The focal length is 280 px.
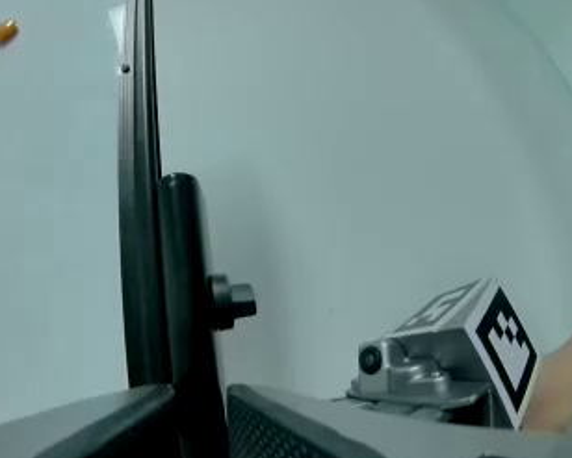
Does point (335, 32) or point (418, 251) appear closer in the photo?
point (418, 251)

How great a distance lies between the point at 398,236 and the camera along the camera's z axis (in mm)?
606

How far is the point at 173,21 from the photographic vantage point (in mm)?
765

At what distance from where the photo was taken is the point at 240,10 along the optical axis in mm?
796

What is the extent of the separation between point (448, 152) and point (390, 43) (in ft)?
1.272

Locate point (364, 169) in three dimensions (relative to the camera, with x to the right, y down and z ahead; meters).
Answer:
(0.179, -0.132, 0.645)

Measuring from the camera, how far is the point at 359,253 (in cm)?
58.5

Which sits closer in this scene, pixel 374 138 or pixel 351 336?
pixel 351 336

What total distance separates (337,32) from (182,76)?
1.585 ft

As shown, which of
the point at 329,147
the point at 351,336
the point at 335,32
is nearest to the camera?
the point at 351,336

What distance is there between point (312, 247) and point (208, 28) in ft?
2.429

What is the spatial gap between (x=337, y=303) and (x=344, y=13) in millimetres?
886

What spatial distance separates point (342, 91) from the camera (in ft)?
2.329

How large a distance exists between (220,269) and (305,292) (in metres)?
0.173

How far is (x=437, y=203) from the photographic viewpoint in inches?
25.25

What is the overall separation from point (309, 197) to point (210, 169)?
0.224 m

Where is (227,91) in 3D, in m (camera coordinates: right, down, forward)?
(-0.135, -0.358, 0.679)

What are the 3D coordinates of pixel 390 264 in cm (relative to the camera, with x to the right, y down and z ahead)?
(21.7, 7.0, 58.6)

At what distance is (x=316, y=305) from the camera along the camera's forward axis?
54.3cm

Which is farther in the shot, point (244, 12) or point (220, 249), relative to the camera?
point (244, 12)

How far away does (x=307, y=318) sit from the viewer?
0.534 metres

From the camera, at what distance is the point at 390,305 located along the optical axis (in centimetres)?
56.1

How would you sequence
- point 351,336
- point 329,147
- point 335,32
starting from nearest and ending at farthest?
point 351,336 < point 329,147 < point 335,32
